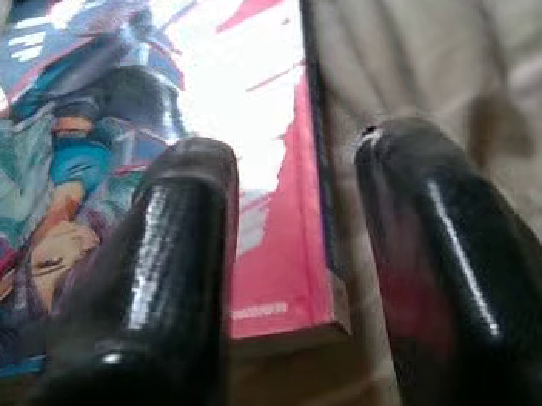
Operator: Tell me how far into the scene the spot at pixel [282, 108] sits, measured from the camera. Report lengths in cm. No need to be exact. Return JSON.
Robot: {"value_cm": 22}
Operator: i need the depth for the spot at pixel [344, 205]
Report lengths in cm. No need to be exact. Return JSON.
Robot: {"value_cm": 20}
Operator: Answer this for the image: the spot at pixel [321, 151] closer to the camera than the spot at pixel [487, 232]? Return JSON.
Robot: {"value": false}
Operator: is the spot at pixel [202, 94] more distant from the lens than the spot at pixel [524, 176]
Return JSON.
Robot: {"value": true}
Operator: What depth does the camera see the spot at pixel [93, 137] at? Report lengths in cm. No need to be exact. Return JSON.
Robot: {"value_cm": 24}
